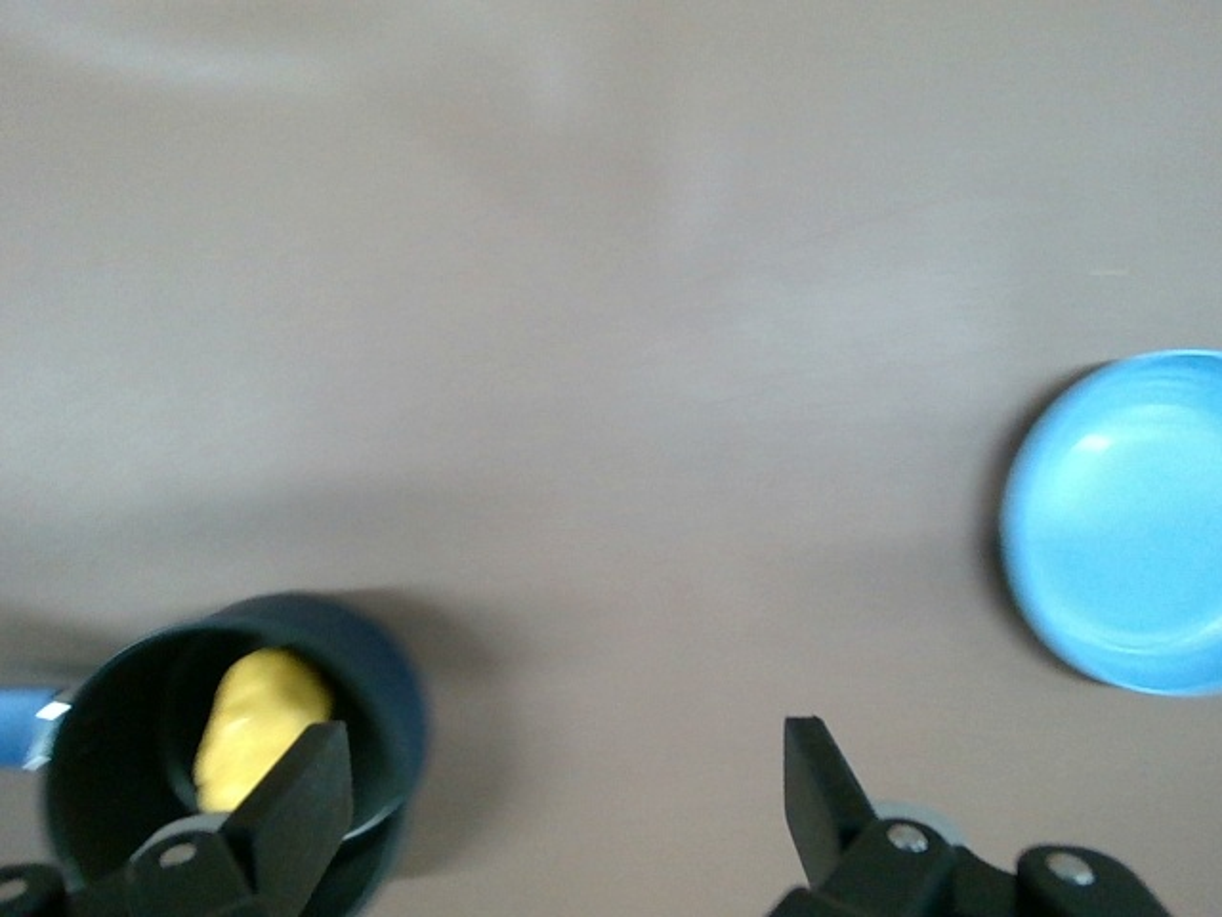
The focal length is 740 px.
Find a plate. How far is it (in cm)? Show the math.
Pixel: (1114, 488)
Edge pixels: (1111, 363), (1111, 682)
Apparent span = 682 - 363 = 319 px
Real span ~ 18.2 cm
Depth = focal length * real span / apparent span = 740 * 18.2 / 319 = 42.2 cm
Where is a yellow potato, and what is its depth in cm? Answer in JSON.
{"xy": [270, 696], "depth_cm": 38.1}
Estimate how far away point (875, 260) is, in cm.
42.0
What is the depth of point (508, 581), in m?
0.423
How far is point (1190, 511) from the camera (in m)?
0.427
